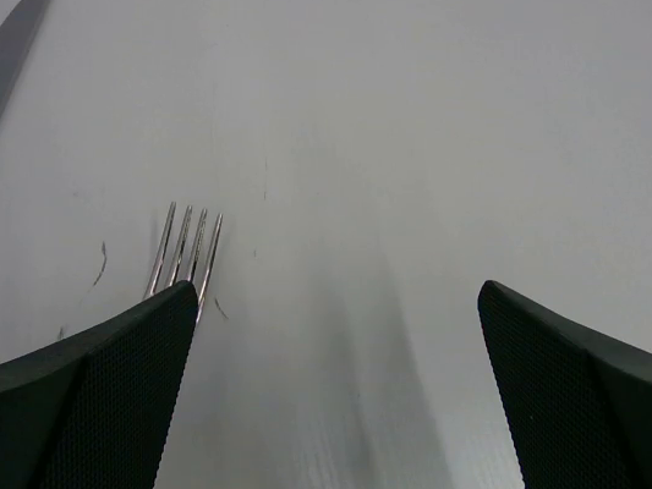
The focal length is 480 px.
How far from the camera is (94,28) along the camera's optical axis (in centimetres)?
26.6

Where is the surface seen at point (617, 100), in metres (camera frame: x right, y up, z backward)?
(0.182, 0.090, -0.288)

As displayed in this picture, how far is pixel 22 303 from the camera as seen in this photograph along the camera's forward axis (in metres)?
0.196

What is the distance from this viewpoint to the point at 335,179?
239 mm

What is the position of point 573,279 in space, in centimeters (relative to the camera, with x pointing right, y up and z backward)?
(12.0, -1.7, -22.7)

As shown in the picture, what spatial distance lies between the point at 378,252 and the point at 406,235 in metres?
0.017

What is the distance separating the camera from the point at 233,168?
0.235m

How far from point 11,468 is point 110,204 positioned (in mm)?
165

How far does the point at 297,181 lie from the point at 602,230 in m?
0.159

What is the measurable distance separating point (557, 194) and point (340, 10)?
17.2cm

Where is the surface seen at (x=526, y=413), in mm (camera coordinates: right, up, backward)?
(51, -43, -118)

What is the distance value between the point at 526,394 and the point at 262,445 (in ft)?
0.343

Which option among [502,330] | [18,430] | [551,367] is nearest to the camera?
[18,430]

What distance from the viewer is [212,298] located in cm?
20.5

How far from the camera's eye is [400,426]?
0.189 m

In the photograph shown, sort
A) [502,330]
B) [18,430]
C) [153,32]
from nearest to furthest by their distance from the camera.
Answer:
[18,430]
[502,330]
[153,32]

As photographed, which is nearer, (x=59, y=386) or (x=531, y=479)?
(x=59, y=386)

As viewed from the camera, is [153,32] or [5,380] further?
[153,32]

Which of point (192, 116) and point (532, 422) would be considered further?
point (192, 116)

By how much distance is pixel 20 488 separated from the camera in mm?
74

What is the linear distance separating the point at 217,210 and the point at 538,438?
0.163 meters

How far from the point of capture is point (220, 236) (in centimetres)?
21.9

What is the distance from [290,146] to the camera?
0.804 feet
